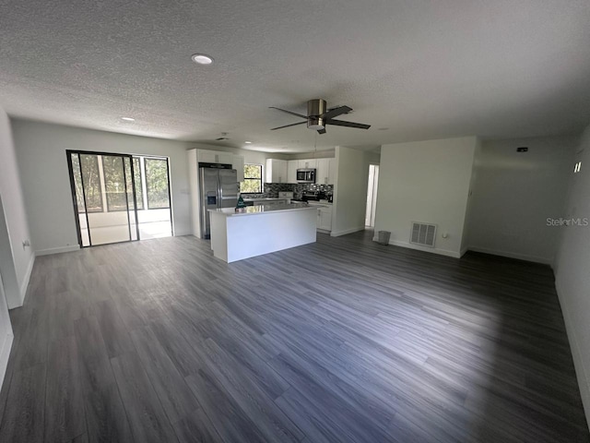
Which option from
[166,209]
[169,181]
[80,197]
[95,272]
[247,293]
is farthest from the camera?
[166,209]

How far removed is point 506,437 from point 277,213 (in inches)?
167

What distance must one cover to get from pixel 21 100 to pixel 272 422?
467cm

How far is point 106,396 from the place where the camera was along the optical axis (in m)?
1.63

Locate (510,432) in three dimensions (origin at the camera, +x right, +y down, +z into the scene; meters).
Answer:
(1.36, 1.33, 1.45)

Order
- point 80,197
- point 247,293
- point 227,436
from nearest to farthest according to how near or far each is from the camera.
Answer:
point 227,436 → point 247,293 → point 80,197

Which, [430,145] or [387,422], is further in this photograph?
[430,145]

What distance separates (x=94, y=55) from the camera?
6.23ft

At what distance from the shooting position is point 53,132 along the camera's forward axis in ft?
14.5

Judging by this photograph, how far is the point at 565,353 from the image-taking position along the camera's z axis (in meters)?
2.18

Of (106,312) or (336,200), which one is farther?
(336,200)

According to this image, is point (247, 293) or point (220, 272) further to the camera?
point (220, 272)

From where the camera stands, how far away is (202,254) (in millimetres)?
4816

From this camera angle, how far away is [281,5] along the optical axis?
1.30 m

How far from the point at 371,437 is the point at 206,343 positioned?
5.00 feet

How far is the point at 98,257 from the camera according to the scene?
4.43m

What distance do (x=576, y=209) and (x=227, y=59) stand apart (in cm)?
491

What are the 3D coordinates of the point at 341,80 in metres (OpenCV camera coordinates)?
(0.45, -1.37, 2.24)

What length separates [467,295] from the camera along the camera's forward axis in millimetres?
3250

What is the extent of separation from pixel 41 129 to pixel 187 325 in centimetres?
493

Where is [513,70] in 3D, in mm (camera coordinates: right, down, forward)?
(1844, -1275, 1945)

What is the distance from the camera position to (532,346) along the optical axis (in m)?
2.26

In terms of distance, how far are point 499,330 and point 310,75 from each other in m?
3.28
